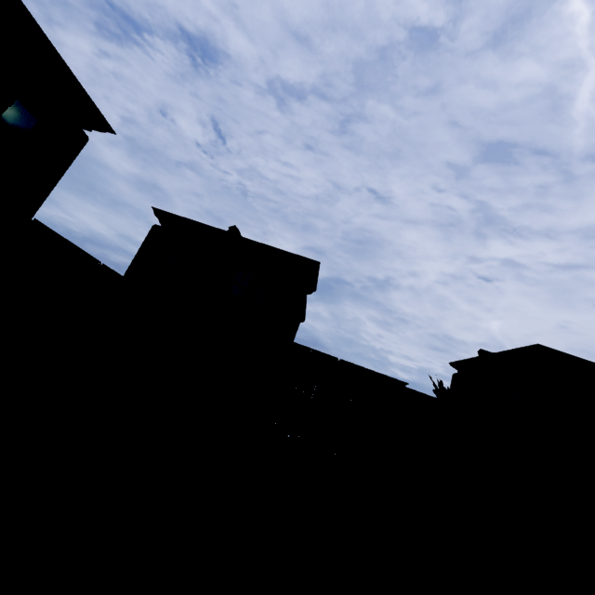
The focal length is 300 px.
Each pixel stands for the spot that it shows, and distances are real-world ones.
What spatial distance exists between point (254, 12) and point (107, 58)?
40272 mm

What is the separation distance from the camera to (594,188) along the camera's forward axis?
242 feet

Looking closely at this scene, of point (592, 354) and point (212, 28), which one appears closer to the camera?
point (592, 354)

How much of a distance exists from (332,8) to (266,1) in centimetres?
1750

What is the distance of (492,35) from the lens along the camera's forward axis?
245 feet

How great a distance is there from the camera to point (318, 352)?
16547 mm

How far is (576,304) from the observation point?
7562cm

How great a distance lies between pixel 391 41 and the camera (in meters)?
79.8

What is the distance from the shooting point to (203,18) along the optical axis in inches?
3095

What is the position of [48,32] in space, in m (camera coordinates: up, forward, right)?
(64.63, 72.44, -60.55)

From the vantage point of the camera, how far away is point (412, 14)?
77062 millimetres

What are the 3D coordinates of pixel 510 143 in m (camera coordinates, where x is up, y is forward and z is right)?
(40.99, 79.25, 56.84)

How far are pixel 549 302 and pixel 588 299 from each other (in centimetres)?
771

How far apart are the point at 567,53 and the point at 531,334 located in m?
68.6

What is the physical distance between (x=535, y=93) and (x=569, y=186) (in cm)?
2497

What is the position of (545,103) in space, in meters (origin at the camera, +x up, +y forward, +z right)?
(48.87, 75.00, 62.46)

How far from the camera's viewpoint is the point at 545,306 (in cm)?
7856

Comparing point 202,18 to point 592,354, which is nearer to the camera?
point 592,354

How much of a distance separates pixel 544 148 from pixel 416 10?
48303 millimetres

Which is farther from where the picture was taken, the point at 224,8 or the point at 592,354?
the point at 224,8

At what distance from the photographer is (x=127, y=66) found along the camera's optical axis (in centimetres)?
7888
